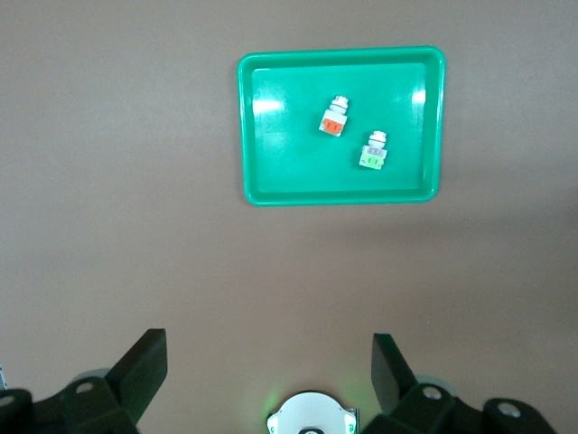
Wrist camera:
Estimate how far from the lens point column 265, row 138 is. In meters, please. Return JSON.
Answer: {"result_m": 0.616}
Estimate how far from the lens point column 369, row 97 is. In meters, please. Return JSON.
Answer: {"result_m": 0.595}
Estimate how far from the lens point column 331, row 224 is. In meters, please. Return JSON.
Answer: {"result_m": 0.650}
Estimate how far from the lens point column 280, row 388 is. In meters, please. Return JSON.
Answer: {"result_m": 0.737}
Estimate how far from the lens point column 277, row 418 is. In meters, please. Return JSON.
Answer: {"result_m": 0.741}
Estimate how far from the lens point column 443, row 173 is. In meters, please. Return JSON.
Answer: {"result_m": 0.623}
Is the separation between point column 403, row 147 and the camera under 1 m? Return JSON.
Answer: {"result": true}
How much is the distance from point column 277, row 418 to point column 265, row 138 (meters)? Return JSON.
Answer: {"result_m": 0.578}
